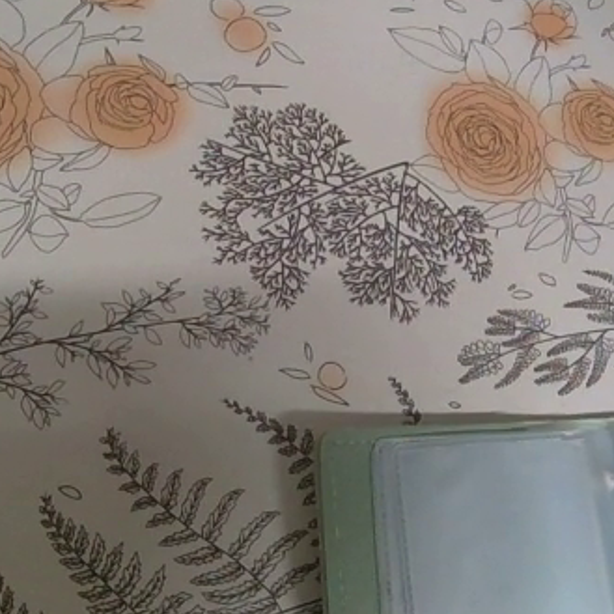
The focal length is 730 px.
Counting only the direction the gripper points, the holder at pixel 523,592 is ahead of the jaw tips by 58 millimeters.
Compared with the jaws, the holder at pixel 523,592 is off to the right.
